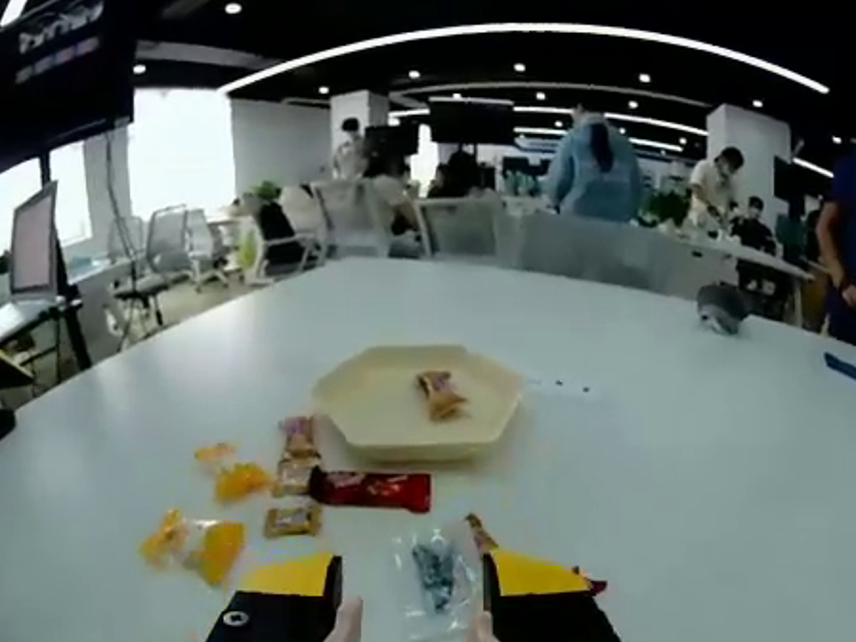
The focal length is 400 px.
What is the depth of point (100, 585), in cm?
19.7
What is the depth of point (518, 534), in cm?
27.1
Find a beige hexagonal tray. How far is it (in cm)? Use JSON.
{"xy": [371, 398], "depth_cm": 43.6}
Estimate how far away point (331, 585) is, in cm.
8.1
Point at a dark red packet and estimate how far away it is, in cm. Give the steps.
Location: (358, 490)
Endpoints: (308, 487), (430, 494)
Apparent span = sqrt((430 - 308)**2 + (494 - 487)**2) = 122 px
Actual span ~ 9.7 cm
Depth = focal length * actual span / apparent span = 400 * 9.7 / 122 = 31.8 cm
